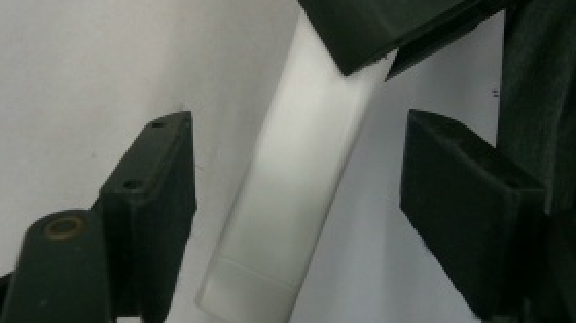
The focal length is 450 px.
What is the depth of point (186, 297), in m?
0.147
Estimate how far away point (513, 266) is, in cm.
6.8
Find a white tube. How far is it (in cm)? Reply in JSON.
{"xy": [258, 266], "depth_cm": 8.7}
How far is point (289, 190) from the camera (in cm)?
8.9
